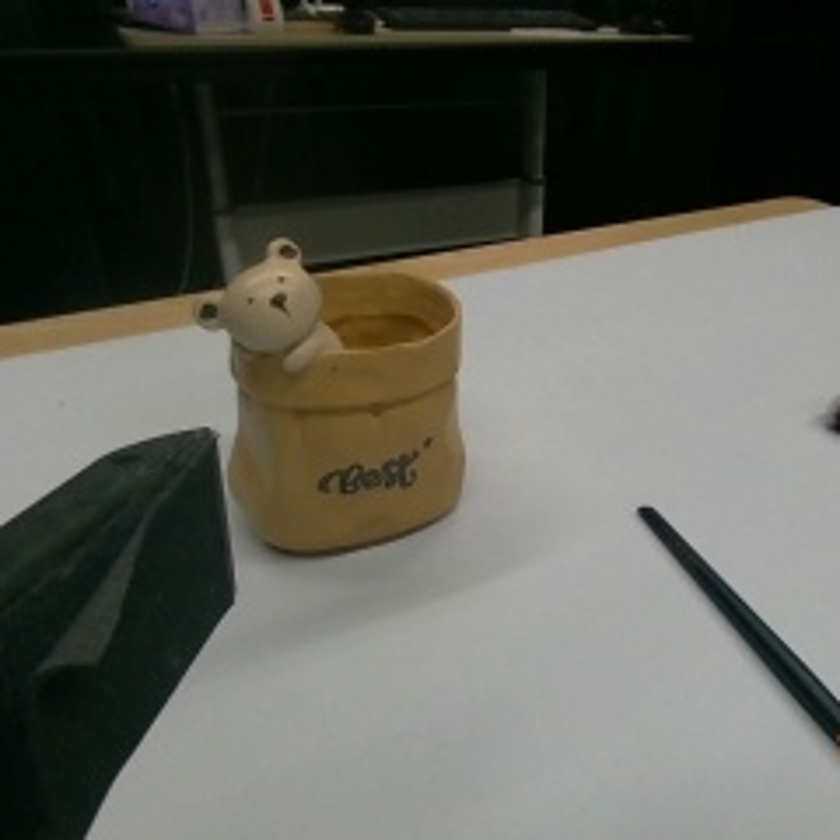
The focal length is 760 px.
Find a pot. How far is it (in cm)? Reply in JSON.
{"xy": [348, 411], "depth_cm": 23.6}
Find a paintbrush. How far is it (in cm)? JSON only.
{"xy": [796, 673], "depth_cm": 22.3}
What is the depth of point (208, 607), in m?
0.083
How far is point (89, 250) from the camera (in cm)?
152.4
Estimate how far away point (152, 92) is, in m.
1.544
